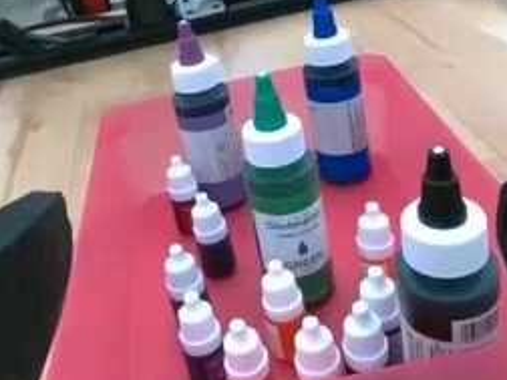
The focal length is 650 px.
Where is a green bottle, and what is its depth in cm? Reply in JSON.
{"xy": [280, 210], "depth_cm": 29.3}
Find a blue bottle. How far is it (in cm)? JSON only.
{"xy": [334, 109], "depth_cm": 39.1}
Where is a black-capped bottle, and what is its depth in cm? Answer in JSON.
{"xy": [445, 264], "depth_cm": 20.2}
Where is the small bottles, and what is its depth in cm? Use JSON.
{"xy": [208, 332], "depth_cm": 26.9}
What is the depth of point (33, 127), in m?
0.588
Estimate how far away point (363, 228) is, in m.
0.302
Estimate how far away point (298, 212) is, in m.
0.295
